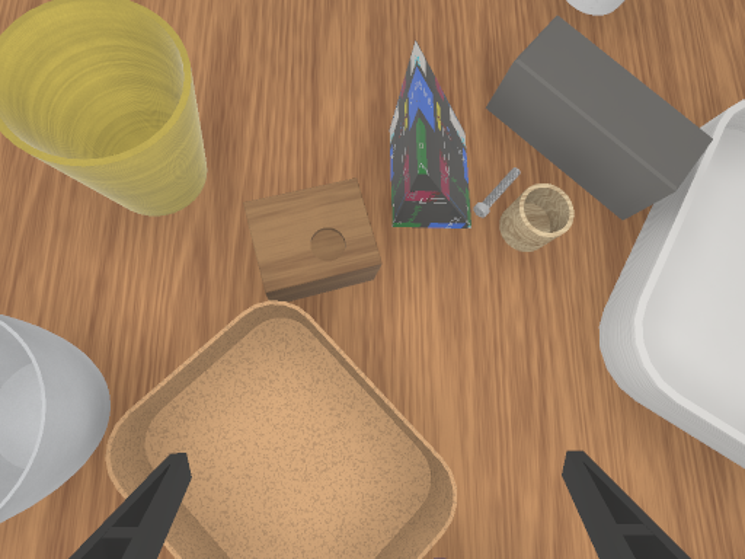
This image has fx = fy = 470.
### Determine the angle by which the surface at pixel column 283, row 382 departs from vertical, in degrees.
90

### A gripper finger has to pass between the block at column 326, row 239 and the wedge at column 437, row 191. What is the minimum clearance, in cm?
2

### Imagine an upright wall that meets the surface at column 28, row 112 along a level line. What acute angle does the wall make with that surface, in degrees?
8

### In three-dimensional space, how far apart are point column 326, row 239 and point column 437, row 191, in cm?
6

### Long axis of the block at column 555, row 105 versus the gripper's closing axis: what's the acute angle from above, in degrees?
41

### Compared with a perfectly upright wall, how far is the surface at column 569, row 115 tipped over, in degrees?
1

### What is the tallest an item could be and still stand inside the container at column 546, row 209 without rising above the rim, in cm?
2

